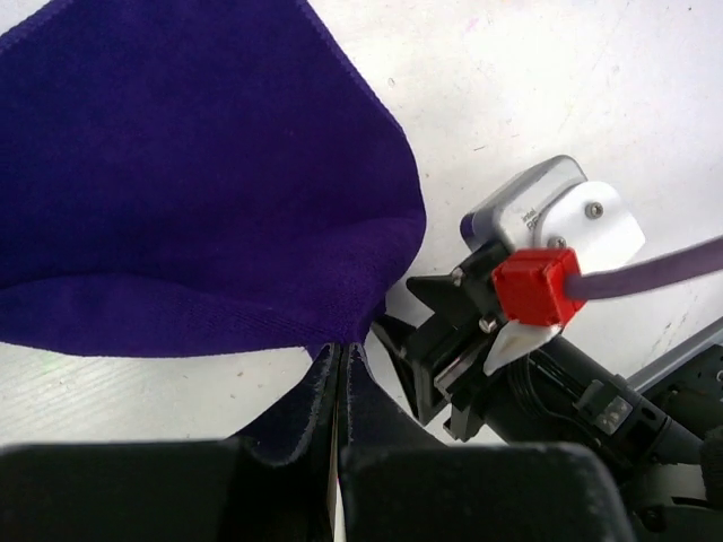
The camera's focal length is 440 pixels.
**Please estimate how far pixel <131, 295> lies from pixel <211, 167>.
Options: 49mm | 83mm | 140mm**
83mm

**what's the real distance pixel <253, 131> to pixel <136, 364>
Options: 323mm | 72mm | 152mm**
152mm

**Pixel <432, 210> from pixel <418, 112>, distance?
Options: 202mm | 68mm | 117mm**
68mm

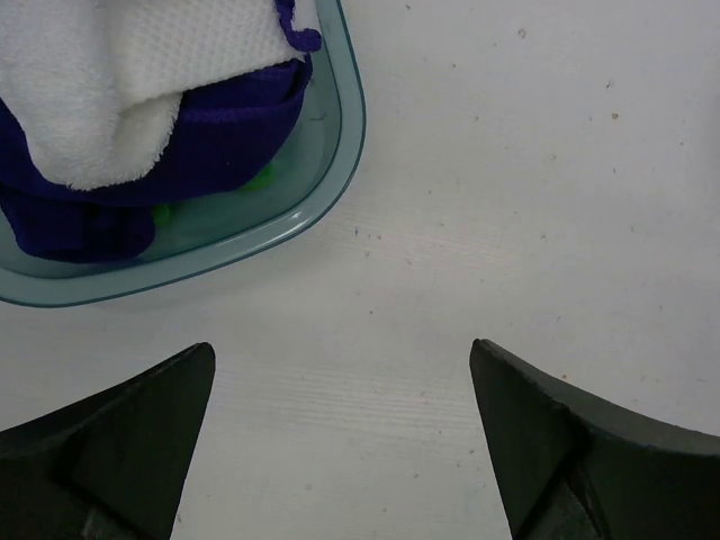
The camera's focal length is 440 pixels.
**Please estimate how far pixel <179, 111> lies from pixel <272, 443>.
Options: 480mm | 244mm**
244mm

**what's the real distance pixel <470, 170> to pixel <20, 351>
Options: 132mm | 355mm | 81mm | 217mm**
355mm

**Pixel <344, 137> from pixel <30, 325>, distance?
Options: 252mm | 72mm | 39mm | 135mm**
252mm

